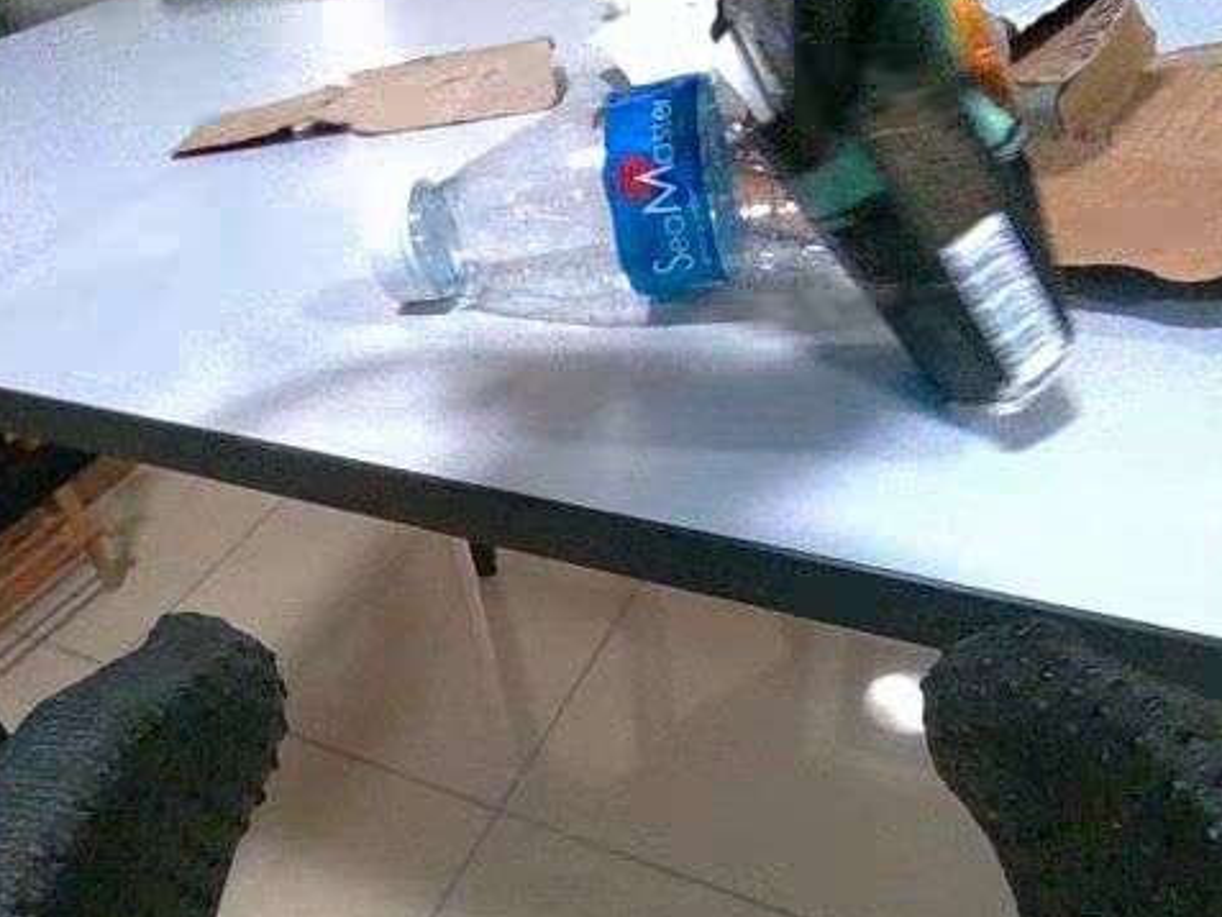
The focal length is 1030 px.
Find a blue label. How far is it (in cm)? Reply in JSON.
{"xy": [623, 206], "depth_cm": 24.0}
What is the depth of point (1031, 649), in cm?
9.1
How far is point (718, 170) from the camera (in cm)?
23.6
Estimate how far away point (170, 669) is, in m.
0.084
